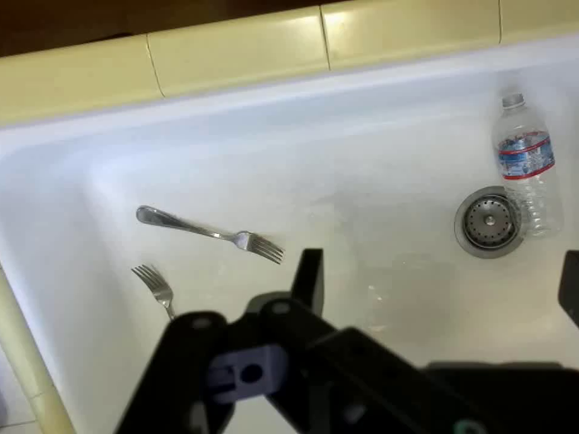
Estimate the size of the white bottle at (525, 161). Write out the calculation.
True size ≈ 20.5 cm
Opposite edges: (511, 95), (542, 236)
Size in the image = √((542 − 511)² + (236 − 95)²) = 144 px
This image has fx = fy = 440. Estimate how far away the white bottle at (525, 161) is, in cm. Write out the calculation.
Distance from the camera = focal length × true size / size in the image = 440 × 20.5 / 144 = 62.6 cm
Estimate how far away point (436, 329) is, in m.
0.70
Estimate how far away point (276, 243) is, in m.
0.64
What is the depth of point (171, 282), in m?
0.65
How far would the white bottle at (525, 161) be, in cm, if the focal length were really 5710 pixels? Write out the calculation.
Distance from the camera = focal length × true size / size in the image = 5710 × 20.5 / 144 = 812.9 cm
